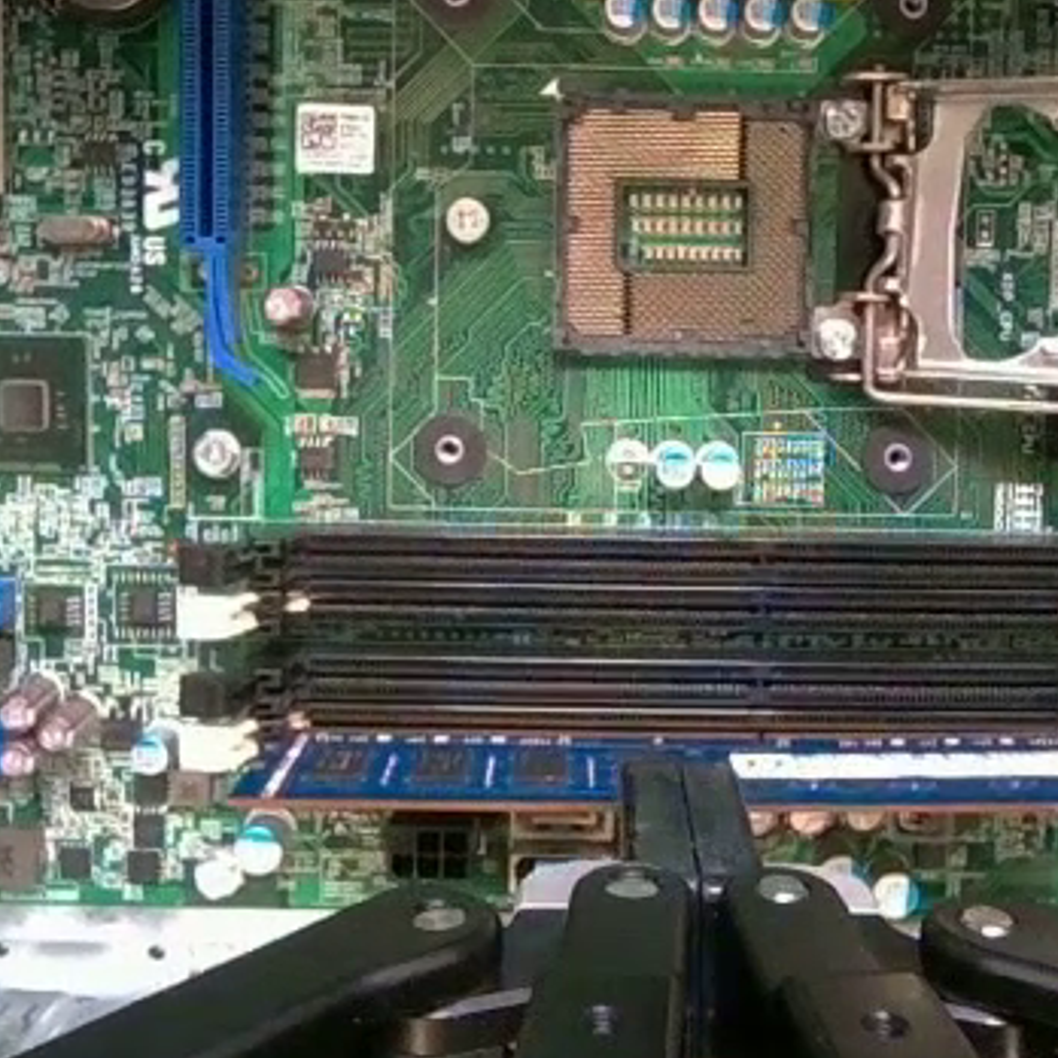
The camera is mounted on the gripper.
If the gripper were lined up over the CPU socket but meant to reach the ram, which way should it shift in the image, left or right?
Left.
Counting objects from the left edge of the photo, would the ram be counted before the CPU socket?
Yes.
